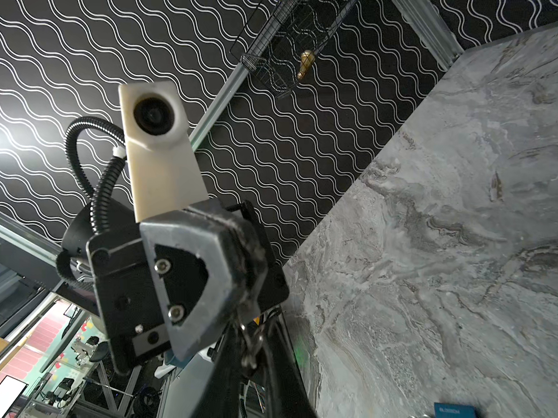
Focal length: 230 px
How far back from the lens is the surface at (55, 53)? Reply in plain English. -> It's about 45.0 centimeters away.
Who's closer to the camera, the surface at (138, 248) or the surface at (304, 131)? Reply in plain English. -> That would be the surface at (138, 248).
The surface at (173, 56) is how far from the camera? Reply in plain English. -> Somewhere near 50.9 centimeters.
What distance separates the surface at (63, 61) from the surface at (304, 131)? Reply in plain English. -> It's about 57.8 centimeters.
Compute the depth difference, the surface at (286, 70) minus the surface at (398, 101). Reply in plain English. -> Just about -9.8 centimeters.
